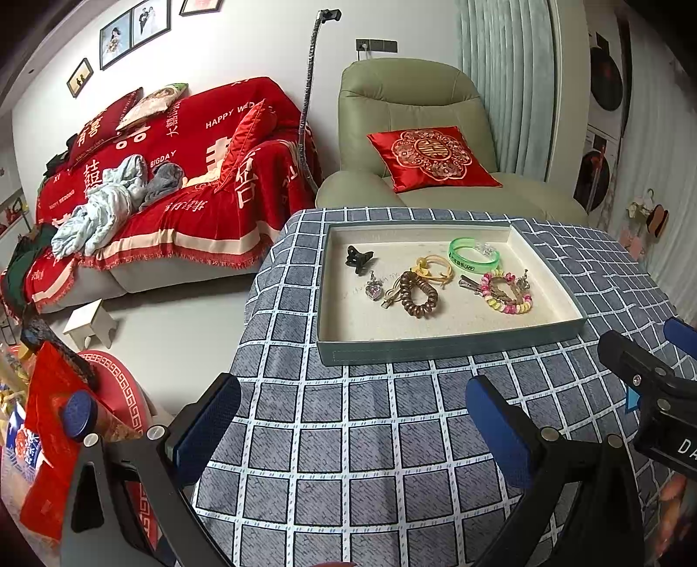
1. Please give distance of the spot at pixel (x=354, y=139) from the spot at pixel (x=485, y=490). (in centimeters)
122.4cm
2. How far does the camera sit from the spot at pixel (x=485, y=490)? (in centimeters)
14.1cm
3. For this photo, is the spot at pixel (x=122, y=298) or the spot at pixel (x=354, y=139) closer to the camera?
the spot at pixel (x=354, y=139)
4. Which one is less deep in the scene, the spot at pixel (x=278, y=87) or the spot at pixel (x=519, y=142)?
the spot at pixel (x=519, y=142)
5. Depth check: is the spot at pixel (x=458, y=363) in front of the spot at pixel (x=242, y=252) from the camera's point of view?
yep
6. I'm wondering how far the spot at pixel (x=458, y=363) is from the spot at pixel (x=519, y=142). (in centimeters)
131.6cm
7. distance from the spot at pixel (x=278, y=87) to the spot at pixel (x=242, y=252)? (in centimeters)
104.3cm
